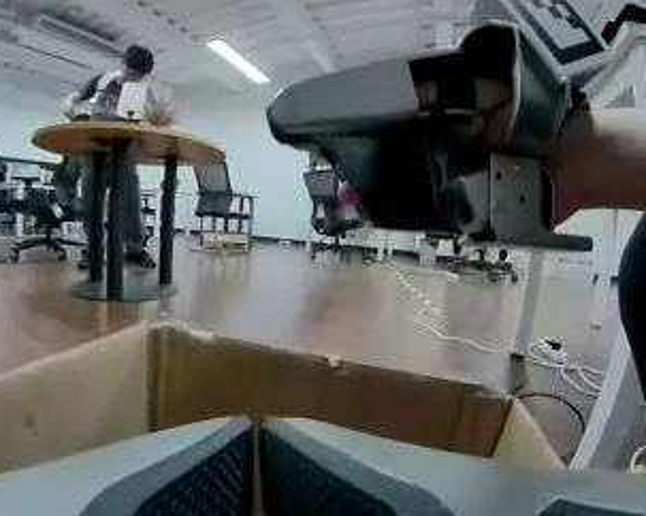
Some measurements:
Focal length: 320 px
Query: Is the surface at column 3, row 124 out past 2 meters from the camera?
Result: Yes.
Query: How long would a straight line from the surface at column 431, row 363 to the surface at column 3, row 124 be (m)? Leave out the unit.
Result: 6.14
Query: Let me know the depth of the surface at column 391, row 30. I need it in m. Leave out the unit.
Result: 3.70
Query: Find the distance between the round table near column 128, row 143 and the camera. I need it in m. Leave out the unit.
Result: 1.16
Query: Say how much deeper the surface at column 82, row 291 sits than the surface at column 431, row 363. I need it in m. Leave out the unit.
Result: 0.23
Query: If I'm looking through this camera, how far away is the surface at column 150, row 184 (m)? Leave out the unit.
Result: 4.82
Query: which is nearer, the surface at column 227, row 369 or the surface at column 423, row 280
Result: surface at column 227, row 369
